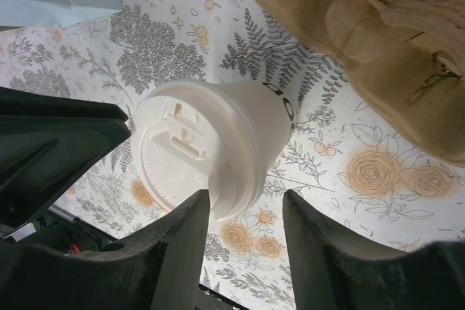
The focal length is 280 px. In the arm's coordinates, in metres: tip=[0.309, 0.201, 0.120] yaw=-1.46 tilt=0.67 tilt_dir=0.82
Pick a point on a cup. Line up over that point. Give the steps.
Cup: at (212, 129)
Where the gripper would land: (248, 189)
Error right in the picture ≈ -0.014 m
Error up in the picture ≈ 0.035 m
Picture right, in the arm's axes = (cos(yaw), sin(yaw)) = (cos(-1.46), sin(-1.46)) = (0.111, -0.994)
Picture up, in the arm's axes = (-sin(yaw), cos(yaw)) = (0.994, 0.111)
Move = error right × picture right + error up × picture up = -0.014 × (0.111, -0.994) + 0.035 × (0.994, 0.111) = (0.033, 0.018) m
New position = tip + move = (0.309, 0.201) + (0.033, 0.018) = (0.342, 0.219) m
Distance to move = √(0.033² + 0.018²) = 0.038 m
Lined up to begin with (within 0.02 m)? 0.038 ≥ 0.02, so no
